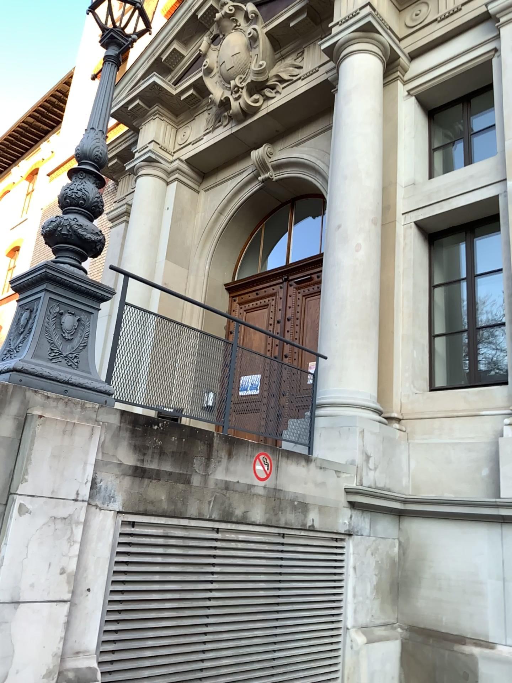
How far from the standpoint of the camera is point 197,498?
11.6 feet

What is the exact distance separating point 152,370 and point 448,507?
2.77 meters

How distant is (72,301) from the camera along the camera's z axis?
3359 mm

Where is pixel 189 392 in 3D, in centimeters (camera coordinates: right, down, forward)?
(-49, 43, 420)

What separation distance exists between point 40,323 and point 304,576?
260 centimetres

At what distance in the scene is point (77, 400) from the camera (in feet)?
9.91

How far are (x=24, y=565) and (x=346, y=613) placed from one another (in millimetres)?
2801

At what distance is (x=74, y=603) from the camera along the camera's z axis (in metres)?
2.82

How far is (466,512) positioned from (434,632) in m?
0.99

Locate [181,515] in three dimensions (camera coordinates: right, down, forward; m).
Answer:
(-0.45, 1.10, 3.44)

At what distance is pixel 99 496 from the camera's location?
119 inches

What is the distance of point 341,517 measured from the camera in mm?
4559

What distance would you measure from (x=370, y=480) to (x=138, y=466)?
8.15 feet

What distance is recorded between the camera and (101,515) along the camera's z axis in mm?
3025

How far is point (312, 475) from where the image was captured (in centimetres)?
436

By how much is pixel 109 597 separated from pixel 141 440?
0.83 meters

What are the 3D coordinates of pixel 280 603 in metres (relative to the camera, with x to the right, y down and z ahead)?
(0.17, 1.87, 3.96)

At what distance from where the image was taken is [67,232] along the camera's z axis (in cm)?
354
